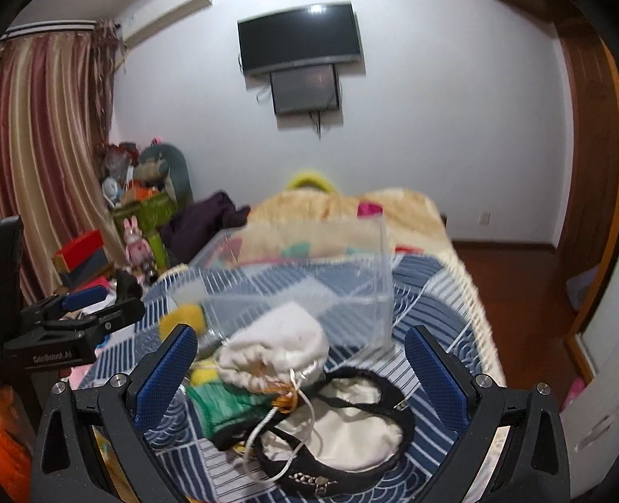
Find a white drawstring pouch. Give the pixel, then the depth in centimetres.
(275, 349), 17 centimeters
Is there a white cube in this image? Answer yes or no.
No
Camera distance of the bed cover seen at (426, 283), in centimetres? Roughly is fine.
28 centimeters
